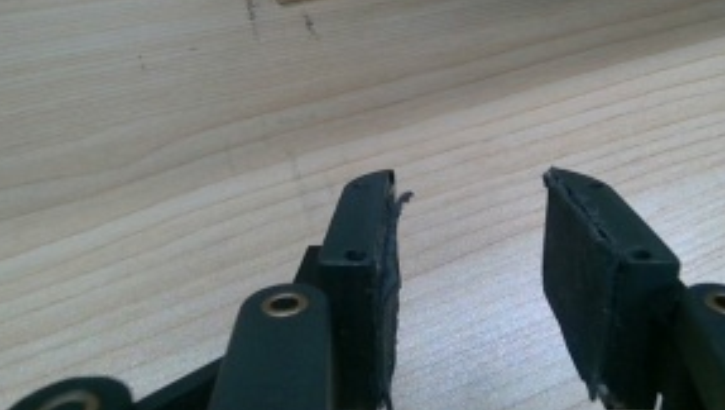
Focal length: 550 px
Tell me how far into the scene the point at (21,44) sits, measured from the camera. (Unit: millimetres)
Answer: 213 mm
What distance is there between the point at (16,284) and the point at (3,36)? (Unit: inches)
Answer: 4.4 in
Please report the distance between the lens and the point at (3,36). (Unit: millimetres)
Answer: 216 mm
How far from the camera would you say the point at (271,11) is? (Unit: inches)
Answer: 8.7 in
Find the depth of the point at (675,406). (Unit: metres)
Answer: 0.067 m
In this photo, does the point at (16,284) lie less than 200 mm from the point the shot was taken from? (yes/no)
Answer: yes
